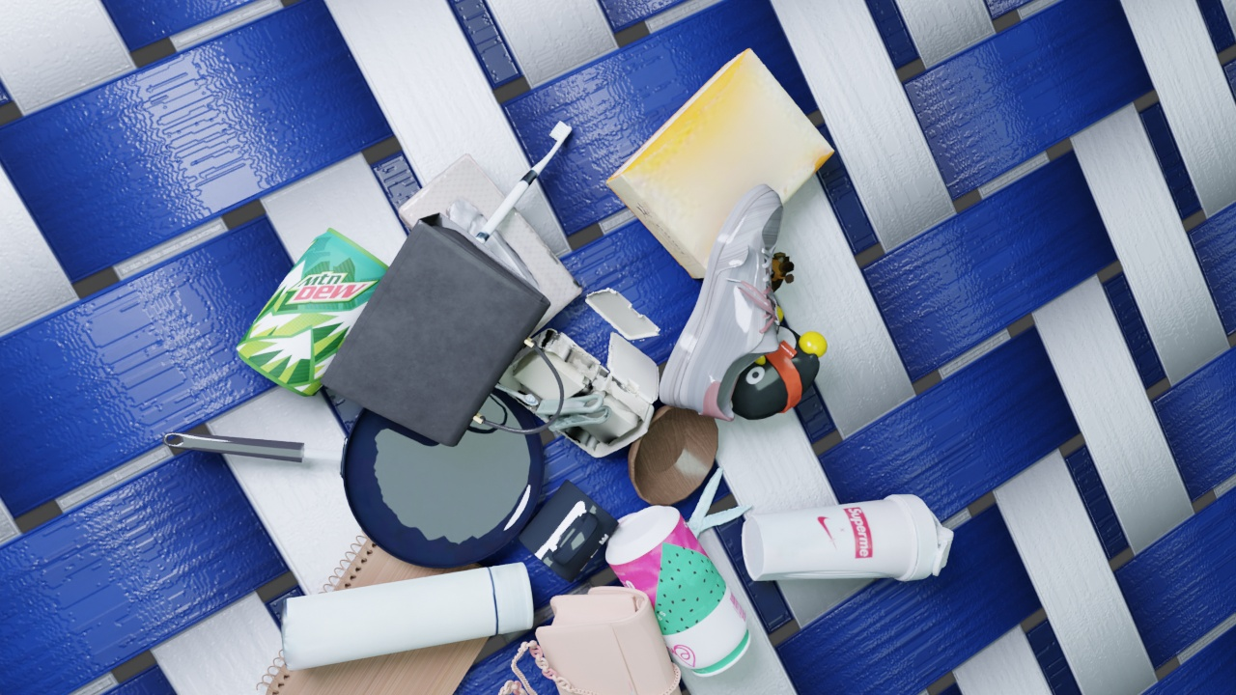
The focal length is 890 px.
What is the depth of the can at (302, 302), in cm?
83.0
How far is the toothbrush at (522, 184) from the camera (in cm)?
87.2
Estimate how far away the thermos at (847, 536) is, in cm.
97.3
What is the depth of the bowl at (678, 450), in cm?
93.5
